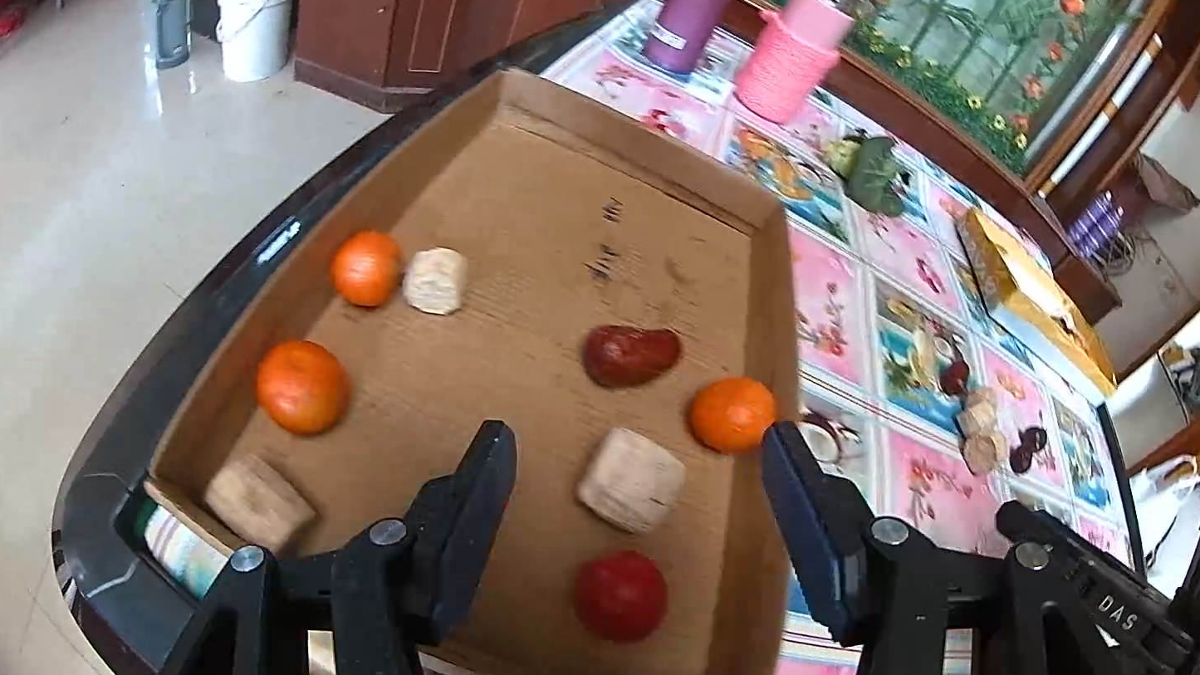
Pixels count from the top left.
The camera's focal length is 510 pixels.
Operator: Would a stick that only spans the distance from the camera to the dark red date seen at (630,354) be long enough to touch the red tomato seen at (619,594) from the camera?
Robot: yes
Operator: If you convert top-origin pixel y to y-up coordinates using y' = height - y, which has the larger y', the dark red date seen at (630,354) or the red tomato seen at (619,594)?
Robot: the dark red date
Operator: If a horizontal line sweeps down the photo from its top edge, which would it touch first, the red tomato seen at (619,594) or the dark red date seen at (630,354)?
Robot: the dark red date
